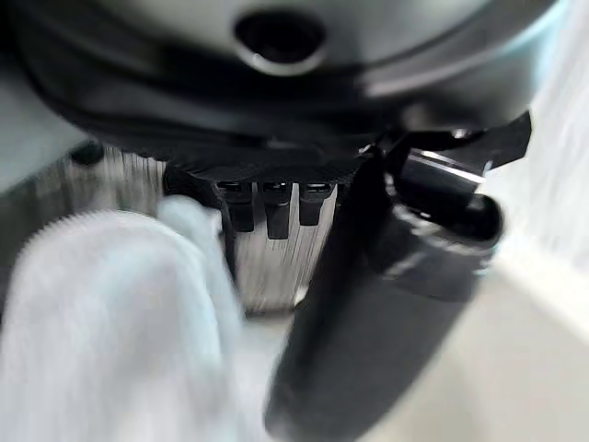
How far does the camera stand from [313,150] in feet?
0.20

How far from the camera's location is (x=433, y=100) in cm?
5.1

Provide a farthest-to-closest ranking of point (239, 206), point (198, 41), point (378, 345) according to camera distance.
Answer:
point (239, 206) > point (378, 345) > point (198, 41)

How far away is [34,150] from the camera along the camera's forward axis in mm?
74

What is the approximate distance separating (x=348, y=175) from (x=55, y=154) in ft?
0.28

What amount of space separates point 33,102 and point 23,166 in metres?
0.02

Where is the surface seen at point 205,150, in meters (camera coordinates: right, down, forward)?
(-0.023, -0.019, 0.064)

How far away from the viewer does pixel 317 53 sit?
0.05 m

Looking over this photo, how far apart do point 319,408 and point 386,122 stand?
0.08 meters

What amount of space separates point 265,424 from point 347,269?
7.5 centimetres

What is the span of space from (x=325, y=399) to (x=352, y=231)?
50 millimetres

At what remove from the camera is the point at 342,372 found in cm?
7.2

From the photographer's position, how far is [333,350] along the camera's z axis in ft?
0.23

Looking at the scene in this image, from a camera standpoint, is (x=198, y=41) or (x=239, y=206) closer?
(x=198, y=41)

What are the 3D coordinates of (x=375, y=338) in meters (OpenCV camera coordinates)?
(0.016, 0.025, 0.065)

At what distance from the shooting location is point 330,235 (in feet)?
0.23

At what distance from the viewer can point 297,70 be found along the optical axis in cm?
4.9

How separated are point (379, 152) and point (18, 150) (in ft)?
0.30

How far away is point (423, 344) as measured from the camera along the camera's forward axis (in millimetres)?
65

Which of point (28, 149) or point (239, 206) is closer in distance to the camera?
point (28, 149)

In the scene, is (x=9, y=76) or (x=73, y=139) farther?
(x=73, y=139)

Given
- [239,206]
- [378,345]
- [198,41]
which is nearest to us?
[198,41]

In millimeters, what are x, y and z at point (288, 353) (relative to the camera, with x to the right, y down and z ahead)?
(-6, 36, 82)
